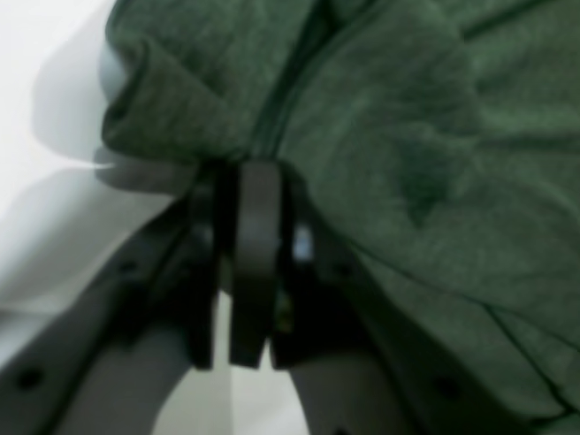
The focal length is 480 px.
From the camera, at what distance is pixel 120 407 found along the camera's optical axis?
7.2cm

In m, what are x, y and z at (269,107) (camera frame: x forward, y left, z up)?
(0.139, 0.006, 0.032)

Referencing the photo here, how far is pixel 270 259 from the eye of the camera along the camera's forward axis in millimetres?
93

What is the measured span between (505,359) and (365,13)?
0.170 metres

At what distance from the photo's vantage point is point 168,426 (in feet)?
0.482

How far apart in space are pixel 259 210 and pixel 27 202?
0.205 ft

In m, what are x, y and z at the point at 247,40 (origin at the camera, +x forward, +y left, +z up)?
(0.131, 0.012, 0.048)

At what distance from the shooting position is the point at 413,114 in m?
0.174

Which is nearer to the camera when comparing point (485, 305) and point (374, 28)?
point (374, 28)

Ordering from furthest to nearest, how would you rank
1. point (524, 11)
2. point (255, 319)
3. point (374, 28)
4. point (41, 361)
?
point (524, 11) → point (374, 28) → point (255, 319) → point (41, 361)

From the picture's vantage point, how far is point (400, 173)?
177 mm

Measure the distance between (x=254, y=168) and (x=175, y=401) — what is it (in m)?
0.087

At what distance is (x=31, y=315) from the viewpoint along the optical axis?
118 mm

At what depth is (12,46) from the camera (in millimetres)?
107

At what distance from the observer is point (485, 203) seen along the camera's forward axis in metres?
0.206

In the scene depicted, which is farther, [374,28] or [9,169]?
[374,28]

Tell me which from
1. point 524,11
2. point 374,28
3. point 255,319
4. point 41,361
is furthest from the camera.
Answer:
point 524,11

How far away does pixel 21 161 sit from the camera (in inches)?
4.41

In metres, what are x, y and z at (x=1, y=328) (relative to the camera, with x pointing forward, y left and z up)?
(0.114, 0.073, -0.028)

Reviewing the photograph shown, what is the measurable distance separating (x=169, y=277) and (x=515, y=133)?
0.600 ft

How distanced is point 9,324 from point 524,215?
0.206 m

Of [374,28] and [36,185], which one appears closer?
[36,185]

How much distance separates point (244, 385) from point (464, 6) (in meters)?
0.162
